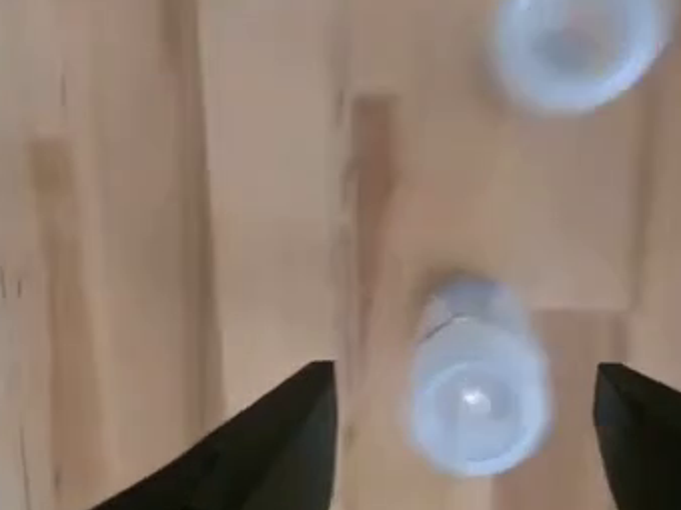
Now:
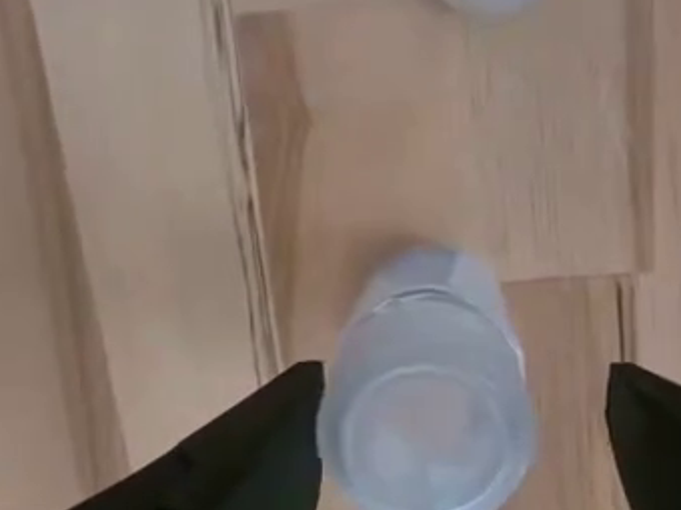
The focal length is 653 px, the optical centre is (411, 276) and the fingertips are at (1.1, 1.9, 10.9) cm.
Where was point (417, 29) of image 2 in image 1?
[485, 118]
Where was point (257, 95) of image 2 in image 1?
[361, 158]
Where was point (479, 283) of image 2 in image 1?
[513, 309]
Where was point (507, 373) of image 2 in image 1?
[530, 374]
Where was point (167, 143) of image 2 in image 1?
[290, 183]
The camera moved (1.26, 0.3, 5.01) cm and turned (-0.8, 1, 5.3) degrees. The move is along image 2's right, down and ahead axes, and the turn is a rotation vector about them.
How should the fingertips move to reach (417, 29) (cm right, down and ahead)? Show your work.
Same point in image 1: (485, 118)
Lens distortion: small
Corrected for the turn = (485, 118) rotated by (0.8, -1, -5.3) degrees = (458, 103)
Disparity in y = 103 - 29 = 74 px
Pixels from centre = 103 - 276 = -173 px
Depth = (focal length × move down - pixels from centre × move ahead) / disparity = (653 × 0.3 - (-173) × 5.01) / 74 = (195.9 - (-866.73)) / 74 = 1062.63 / 74 = 14.4 cm
Right of the camera = (x - centre x) × depth / focal length = (417 - 411) × 14.4 / 653 = 0.1 cm
Down from the camera = (y - centre y) × depth / focal length = (29 - 276) × 14.4 / 653 = -5.4 cm
Offset = (right, down, depth) - fingertips = (0.1, -5.4, 14.4) - (1.1, 1.9, 10.9) = (-1.0, -7.3, 3.5) cm
Is that point where the fingertips would close? no
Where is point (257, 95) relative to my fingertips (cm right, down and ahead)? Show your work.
Same point in image 1: (361, 158)
Lens distortion: small
Corrected for the turn = (361, 158) rotated by (0.8, -1, -5.3) degrees = (338, 154)
Disparity in x = 338 - 257 = 81 px
Pixels from centre = 338 - 411 = -73 px
Depth = (focal length × move right - pixels from centre × move ahead) / disparity = (653 × 1.26 - (-73) × 5.01) / 81 = (822.78 - (-365.73)) / 81 = 1188.51 / 81 = 14.7 cm
Right of the camera = (x - centre x) × depth / focal length = (257 - 411) × 14.7 / 653 = -3.5 cm
Down from the camera = (y - centre y) × depth / focal length = (95 - 276) × 14.7 / 653 = -4.1 cm
Offset = (right, down, depth) - fingertips = (-3.5, -4.1, 14.7) - (1.1, 1.9, 10.9) = (-4.6, -6.0, 3.8) cm
Is that point where the fingertips would close? no
